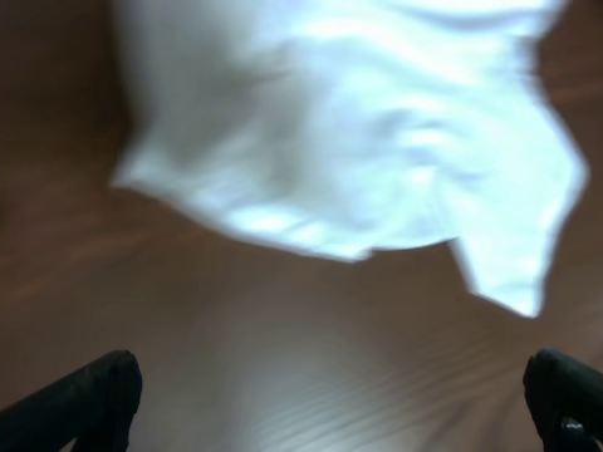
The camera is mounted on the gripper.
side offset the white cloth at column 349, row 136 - 1 centimetre right
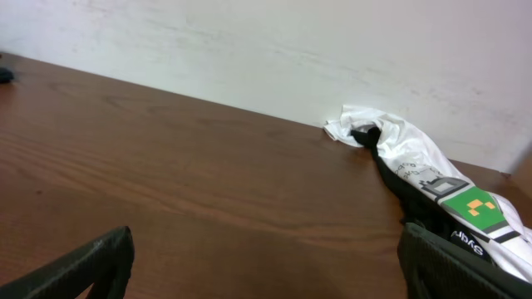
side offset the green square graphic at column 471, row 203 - 25 centimetres right
